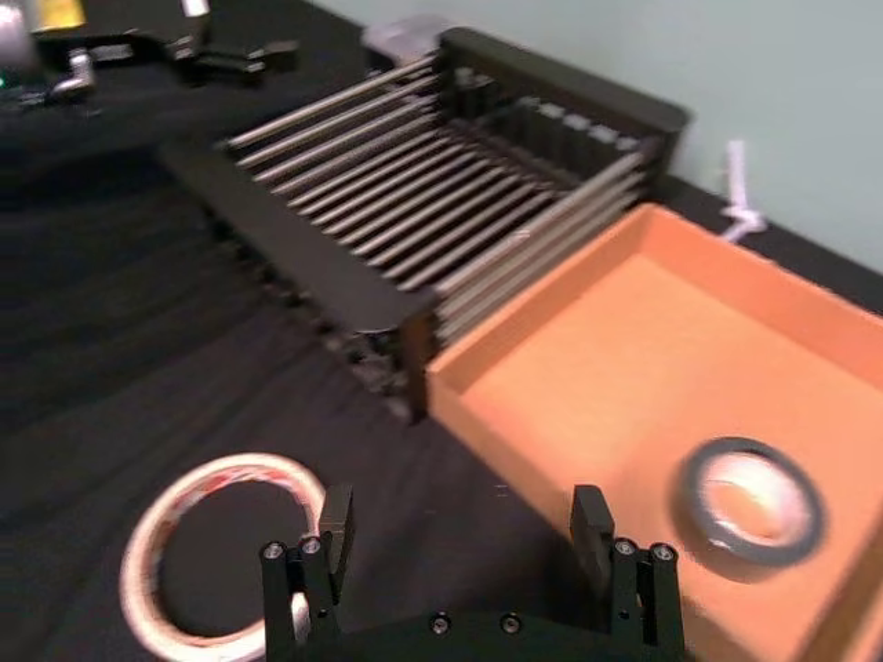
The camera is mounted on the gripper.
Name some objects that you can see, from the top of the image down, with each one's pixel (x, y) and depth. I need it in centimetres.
1. clear plastic container: [407, 40]; 51.8 cm
2. black metal dish rack: [399, 210]; 40.2 cm
3. white plastic hook: [747, 221]; 39.0 cm
4. orange box: [662, 337]; 33.1 cm
5. gray tape roll: [727, 550]; 22.3 cm
6. white masking tape roll: [142, 556]; 24.4 cm

